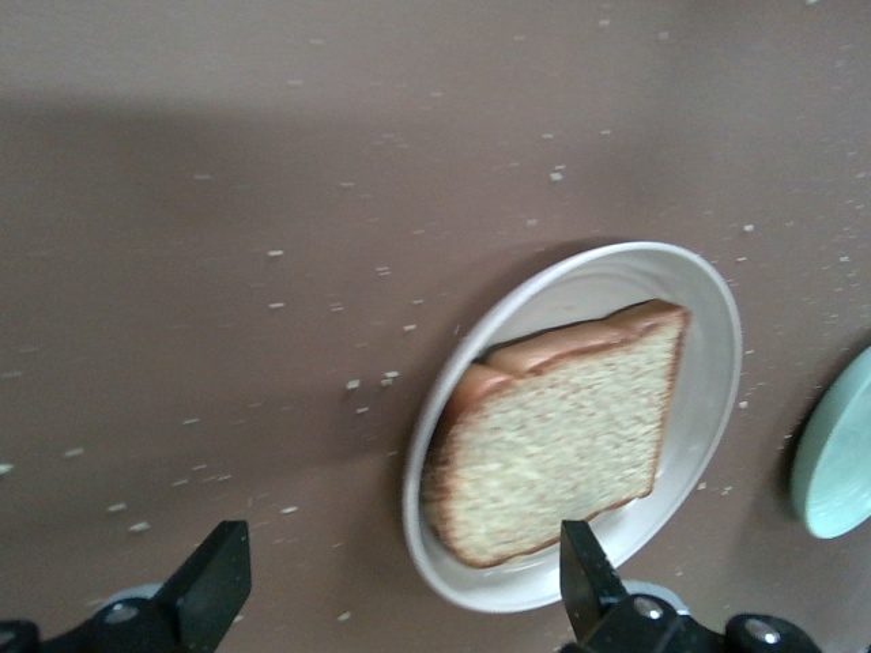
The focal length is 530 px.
Q1. Which side of the fingers is the mint-green plate @ (833, 456) on, and how far over?
(a) right: 13.6 inches (b) left: 13.6 inches
A1. a

Q2. find the forward offset of the mint-green plate @ (833, 456) from the fingertips along the gripper's pointing direction
(a) 3.3 inches (b) 6.0 inches (c) 10.9 inches (d) 1.8 inches
A2. c

